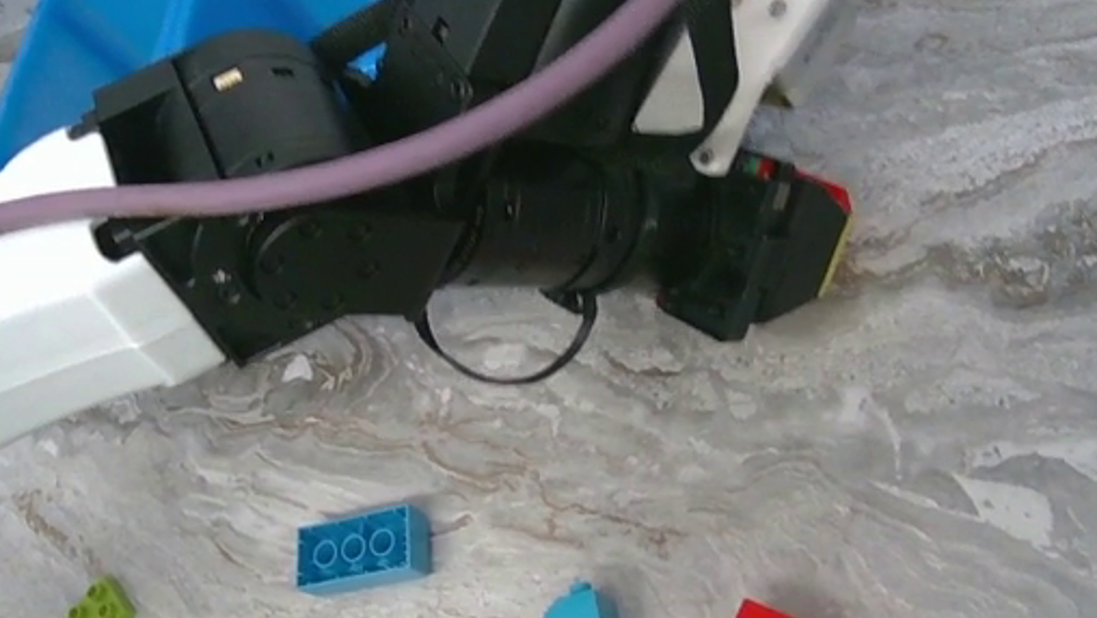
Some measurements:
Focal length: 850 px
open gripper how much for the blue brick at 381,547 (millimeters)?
approximately 34 millimeters
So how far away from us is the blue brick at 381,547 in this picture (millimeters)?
approximately 404 millimeters
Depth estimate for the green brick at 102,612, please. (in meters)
approximately 0.469 meters
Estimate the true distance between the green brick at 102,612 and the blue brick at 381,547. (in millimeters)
approximately 184 millimeters
